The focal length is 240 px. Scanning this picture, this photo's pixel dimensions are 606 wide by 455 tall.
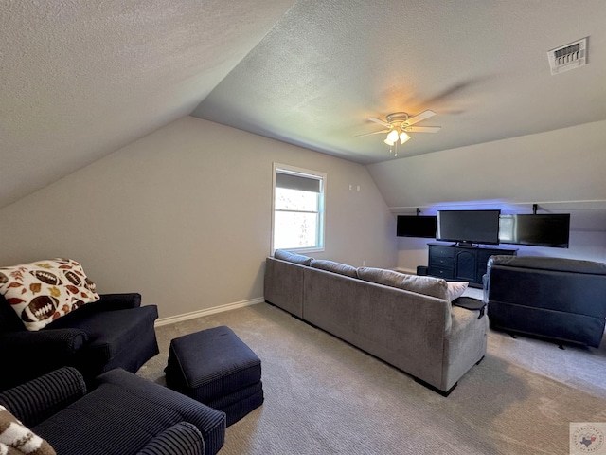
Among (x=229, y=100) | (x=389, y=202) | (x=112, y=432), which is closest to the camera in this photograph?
(x=112, y=432)

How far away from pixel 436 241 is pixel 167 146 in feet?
19.0

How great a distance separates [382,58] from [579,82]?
6.06 ft

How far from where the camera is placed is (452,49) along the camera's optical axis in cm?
180

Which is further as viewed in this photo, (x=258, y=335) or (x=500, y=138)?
(x=500, y=138)

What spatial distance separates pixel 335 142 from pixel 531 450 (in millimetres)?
3807

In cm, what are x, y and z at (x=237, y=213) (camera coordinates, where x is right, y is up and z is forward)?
(-95, 20, 353)

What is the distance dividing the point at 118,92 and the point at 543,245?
6006 mm

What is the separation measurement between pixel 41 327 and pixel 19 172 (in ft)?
3.50

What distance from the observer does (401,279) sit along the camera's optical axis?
86.7 inches

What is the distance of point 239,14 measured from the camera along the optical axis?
4.27 ft

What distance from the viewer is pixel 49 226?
91.9 inches

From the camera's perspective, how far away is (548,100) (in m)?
2.49

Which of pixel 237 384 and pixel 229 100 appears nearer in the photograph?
pixel 237 384

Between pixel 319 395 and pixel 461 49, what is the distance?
2.77 metres

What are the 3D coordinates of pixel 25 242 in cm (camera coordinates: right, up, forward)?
(-254, -13, 223)

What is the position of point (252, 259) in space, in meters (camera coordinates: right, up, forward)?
(-0.77, -0.48, 3.69)

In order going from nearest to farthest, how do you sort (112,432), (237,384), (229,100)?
1. (112,432)
2. (237,384)
3. (229,100)

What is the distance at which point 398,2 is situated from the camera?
1421mm

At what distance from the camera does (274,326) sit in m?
2.95

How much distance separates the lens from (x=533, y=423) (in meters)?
1.59

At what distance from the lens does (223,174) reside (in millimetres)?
3396
